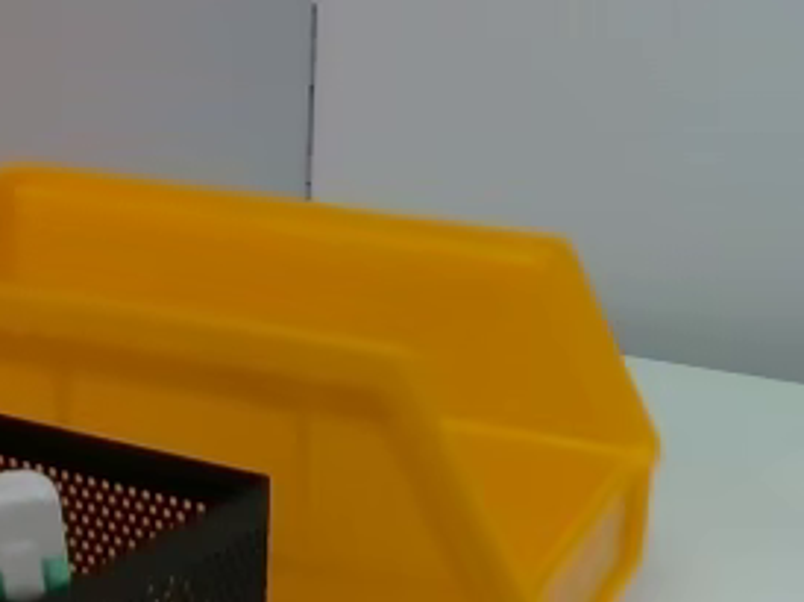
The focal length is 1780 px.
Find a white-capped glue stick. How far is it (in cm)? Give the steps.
Position in the image: (19, 527)
Edge pixels: (1, 474), (24, 601)
Size in the image = √((24 - 1)² + (601 - 474)²) = 129 px
Real size ≈ 2.1 cm
Depth = focal length · real size / size in the image = 1780 · 2.1 / 129 = 29.0 cm
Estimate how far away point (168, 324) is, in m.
0.413
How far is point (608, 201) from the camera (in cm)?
89.1
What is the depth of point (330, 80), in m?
0.894
